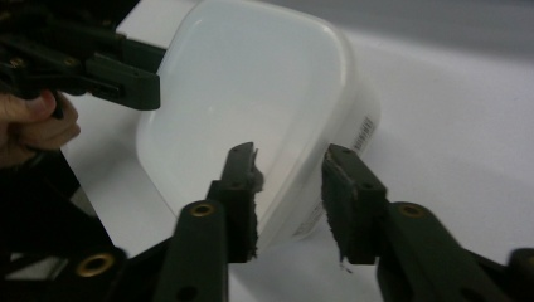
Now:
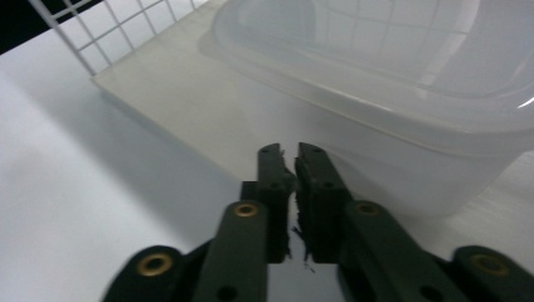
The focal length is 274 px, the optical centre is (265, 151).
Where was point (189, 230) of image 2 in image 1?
[316, 17]
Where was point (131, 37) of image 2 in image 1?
out of view
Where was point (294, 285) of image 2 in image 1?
[389, 15]
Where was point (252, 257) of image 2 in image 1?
on the gripper
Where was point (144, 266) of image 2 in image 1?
on the gripper
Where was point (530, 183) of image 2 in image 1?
out of view
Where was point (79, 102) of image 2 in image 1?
out of view
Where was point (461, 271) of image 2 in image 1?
on the gripper
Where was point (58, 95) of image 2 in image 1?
out of view
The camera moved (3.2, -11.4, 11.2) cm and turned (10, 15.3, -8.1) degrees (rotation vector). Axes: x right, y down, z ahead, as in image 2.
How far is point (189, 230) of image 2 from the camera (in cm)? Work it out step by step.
Same point in image 1: (316, 17)
Lens distortion: small
Without the rotation = (316, 17) rotated by (-10, -15.3, 8.1) degrees = (255, 77)
Disparity in y = 77 - 230 = -153 px
Pixels from centre = 77 - 151 = -74 px
Depth = (focal length * move down - pixels from centre * move ahead) / disparity = (274 * (-11.4) - (-74) * 11.2) / (-153) = (-3123.6 - (-828.8)) / (-153) = -2294.8 / (-153) = 15.0 cm
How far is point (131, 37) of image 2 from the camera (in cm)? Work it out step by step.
Same point in image 1: out of view, so can't triangulate
Estimated depth ~ 28.2 cm
